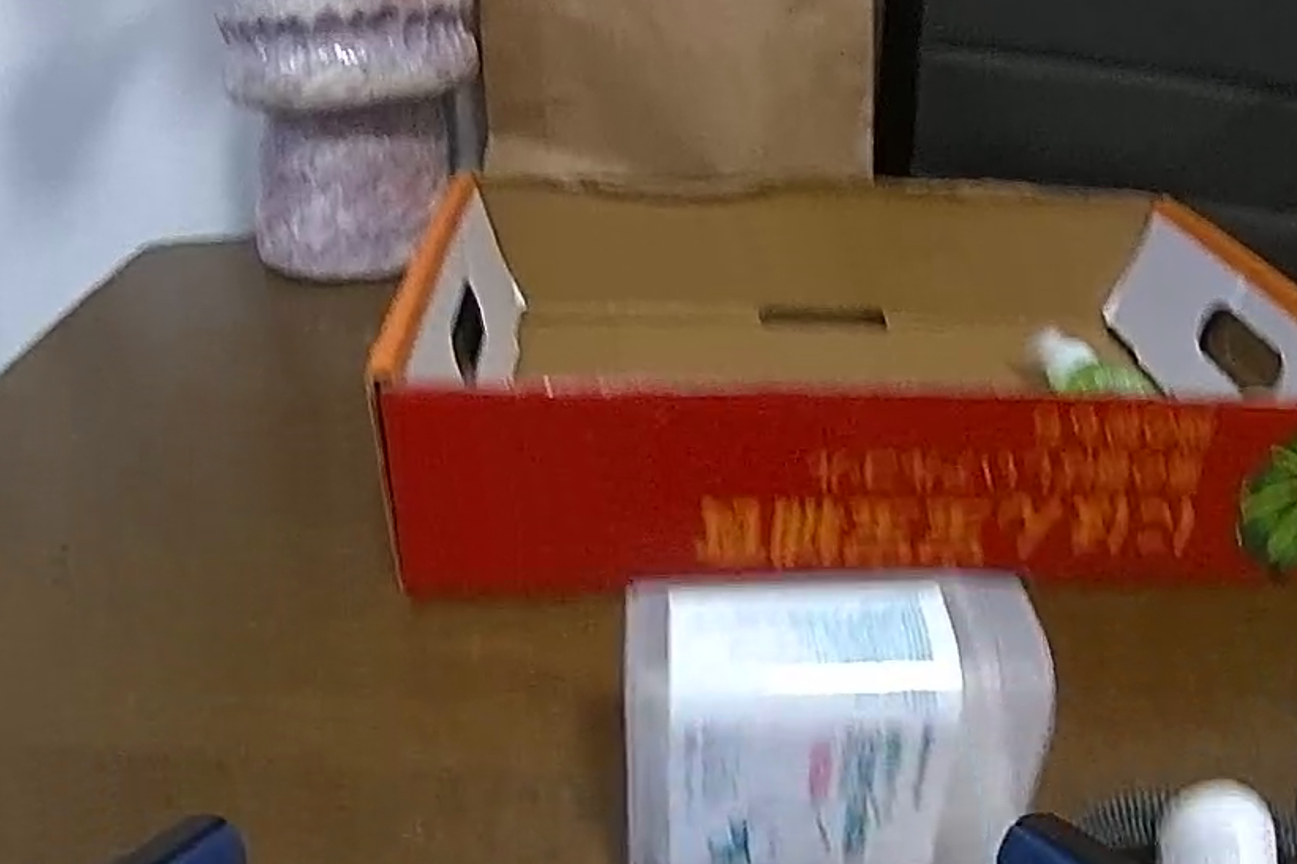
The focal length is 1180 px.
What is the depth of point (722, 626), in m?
0.229
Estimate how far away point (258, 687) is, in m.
0.316
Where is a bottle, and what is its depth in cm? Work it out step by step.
Pixel: (830, 730)
Edges: (624, 740), (1052, 729)
Apparent span = √((1052 − 624)² + (740 − 729)²) = 428 px
True span ≈ 8.5 cm
Depth = focal length × true span / apparent span = 1180 × 8.5 / 428 = 23.4 cm
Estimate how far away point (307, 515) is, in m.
0.394
